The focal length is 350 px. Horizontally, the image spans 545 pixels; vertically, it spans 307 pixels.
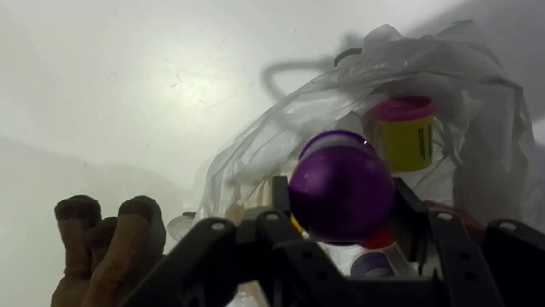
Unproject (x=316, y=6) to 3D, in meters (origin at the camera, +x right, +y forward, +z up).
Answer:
(0.039, 0.315, 0.131)

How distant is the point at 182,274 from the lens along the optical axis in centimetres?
9.5

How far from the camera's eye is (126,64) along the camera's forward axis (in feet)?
1.08

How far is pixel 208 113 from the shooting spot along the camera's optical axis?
0.34 meters

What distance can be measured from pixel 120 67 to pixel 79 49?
4.1 cm

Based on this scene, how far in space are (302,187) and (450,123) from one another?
0.22 meters

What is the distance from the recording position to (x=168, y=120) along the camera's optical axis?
0.34m

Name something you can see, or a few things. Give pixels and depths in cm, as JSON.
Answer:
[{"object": "pink-lidded tub", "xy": [407, 143], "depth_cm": 29.5}]

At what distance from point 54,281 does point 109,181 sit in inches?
5.18

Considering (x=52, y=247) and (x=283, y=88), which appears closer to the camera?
(x=283, y=88)

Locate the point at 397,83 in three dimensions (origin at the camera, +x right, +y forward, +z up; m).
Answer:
(0.110, 0.309, 0.062)

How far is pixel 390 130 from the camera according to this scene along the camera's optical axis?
298 millimetres

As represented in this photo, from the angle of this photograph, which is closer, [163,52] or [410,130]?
[410,130]

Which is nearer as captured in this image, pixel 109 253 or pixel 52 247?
pixel 109 253

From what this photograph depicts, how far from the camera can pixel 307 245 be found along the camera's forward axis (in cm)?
10.1

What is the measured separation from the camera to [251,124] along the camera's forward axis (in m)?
0.34

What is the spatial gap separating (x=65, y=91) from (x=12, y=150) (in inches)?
3.26

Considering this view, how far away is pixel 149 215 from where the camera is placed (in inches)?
13.49
